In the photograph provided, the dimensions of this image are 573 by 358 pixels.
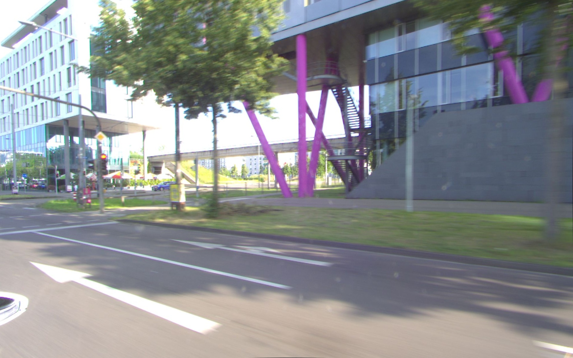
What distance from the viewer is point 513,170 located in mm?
15209

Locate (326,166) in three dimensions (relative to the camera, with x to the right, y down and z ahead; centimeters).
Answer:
(925, -398, 6781)

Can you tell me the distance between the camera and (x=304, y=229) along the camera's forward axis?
29.6ft

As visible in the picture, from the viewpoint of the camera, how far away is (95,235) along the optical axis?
8.93 metres

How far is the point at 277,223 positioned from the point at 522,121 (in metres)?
13.9

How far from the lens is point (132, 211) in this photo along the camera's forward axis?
15.4 meters

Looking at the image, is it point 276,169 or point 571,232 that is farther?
point 276,169

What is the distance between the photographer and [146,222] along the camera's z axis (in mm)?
11561

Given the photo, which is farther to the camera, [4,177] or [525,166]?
[4,177]

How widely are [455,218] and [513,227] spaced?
186cm

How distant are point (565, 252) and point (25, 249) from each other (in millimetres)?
11862

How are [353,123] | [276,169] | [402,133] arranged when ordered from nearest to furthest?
1. [402,133]
2. [276,169]
3. [353,123]

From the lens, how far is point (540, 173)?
14638mm

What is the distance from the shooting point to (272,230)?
29.3 feet

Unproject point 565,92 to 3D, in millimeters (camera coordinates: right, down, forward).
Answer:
(5974, -1893, 6290)

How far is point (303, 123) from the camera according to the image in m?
22.1

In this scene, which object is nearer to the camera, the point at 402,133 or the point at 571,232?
the point at 571,232

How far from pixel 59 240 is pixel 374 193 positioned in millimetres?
16322

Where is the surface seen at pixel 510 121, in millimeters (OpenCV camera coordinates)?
(11639, -3137, 15258)

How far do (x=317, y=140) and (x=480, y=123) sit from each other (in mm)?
11465

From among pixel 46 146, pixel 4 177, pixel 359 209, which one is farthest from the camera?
pixel 4 177

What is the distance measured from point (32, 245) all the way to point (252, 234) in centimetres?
557

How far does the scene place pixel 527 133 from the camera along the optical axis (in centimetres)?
1490
